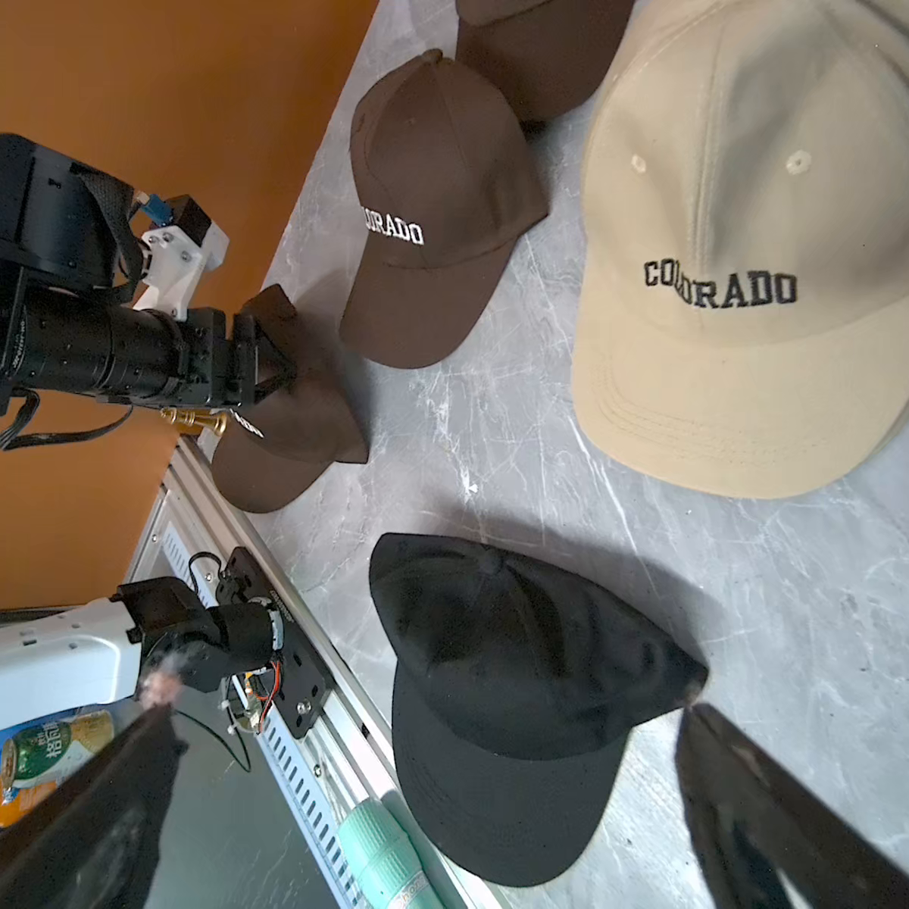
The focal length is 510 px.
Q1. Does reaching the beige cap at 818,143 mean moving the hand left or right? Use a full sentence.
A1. With the gripper as reference, the beige cap at 818,143 sits to the right.

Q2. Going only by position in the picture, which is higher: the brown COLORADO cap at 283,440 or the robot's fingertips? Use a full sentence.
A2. The brown COLORADO cap at 283,440 is higher in the picture.

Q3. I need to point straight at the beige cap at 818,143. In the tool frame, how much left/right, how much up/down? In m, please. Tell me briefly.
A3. Shift 0.158 meters right and 0.098 meters up.

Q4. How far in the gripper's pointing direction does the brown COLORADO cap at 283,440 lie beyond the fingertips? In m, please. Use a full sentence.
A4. The along-axis distance from the fingertips to the brown COLORADO cap at 283,440 works out to 0.352 meters.

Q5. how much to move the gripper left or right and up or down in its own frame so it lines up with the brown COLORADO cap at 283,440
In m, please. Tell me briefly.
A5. Move the gripper 0.133 meters left and 0.116 meters down.

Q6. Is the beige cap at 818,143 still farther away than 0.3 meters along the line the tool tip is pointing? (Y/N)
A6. N

